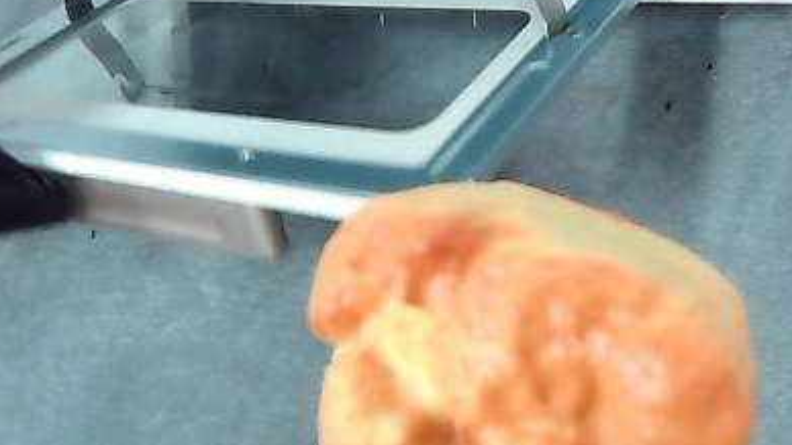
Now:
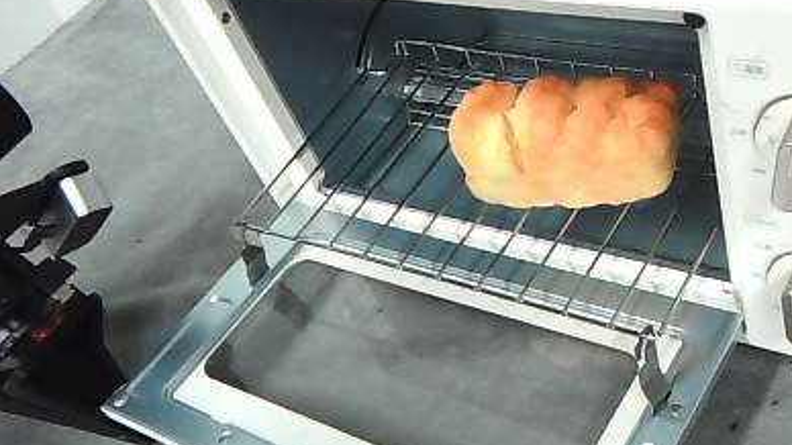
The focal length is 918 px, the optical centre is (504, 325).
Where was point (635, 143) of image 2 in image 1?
out of view
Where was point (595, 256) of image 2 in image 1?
out of view
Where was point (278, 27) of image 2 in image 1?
out of view
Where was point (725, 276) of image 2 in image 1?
out of view
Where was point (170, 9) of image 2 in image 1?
out of view
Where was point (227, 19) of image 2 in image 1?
out of view
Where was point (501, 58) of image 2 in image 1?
out of view
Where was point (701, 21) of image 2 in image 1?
out of view
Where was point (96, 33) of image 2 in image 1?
out of view
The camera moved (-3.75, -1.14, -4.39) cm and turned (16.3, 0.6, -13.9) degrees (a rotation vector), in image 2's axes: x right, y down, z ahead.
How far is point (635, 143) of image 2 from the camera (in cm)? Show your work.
Match in image 1: out of view, so can't triangulate
Depth by eye ≈ 39.0 cm
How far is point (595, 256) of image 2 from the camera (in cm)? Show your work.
Match in image 1: out of view, so can't triangulate
Depth by eye ≈ 44.2 cm
